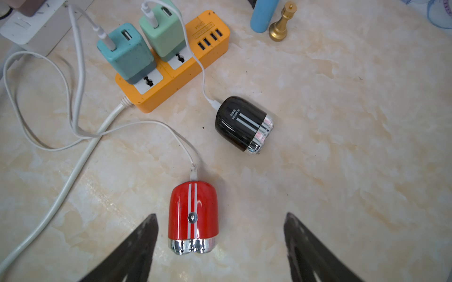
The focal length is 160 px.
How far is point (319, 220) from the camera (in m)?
0.213
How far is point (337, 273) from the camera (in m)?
0.061
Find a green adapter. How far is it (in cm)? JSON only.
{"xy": [164, 31], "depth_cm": 16.4}
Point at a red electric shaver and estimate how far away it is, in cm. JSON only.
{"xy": [193, 213], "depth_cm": 17.1}
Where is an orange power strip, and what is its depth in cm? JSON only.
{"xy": [176, 85], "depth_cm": 22.0}
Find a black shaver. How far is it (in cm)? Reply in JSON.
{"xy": [241, 122], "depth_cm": 19.7}
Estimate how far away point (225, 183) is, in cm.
21.3
